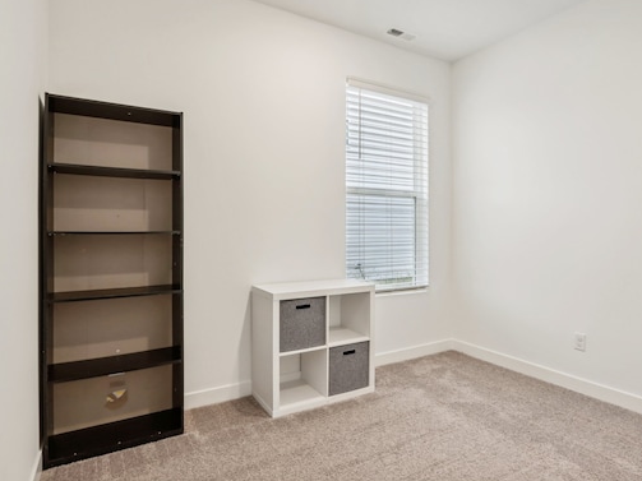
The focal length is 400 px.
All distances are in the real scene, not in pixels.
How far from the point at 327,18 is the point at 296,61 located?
0.43 meters

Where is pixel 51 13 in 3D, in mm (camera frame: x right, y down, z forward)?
(-1487, -1259, 2226)

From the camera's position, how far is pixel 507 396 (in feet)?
9.02

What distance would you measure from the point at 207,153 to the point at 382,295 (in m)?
1.83

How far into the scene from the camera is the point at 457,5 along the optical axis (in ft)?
9.19

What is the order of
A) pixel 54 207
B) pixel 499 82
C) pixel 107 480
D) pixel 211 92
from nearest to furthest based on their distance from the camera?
pixel 107 480 → pixel 54 207 → pixel 211 92 → pixel 499 82

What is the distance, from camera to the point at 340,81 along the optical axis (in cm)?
316

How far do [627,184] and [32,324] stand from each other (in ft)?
11.3

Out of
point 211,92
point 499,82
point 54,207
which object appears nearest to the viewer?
point 54,207

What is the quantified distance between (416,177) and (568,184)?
124cm

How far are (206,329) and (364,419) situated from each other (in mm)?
1165

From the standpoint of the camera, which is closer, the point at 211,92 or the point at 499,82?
the point at 211,92

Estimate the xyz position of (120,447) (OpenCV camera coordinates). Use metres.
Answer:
(-1.04, 1.08, 2.12)

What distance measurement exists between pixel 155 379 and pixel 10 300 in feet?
4.19

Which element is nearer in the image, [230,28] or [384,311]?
[230,28]

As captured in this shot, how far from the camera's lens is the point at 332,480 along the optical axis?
184 cm

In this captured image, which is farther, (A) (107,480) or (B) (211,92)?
(B) (211,92)

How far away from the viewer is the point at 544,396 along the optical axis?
2741mm

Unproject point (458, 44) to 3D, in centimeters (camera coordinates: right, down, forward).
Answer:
(121, -172, 340)

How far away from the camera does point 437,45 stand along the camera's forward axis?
3.42 m

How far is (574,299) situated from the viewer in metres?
2.83

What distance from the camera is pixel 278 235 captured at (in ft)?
9.57

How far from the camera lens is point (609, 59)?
259 centimetres
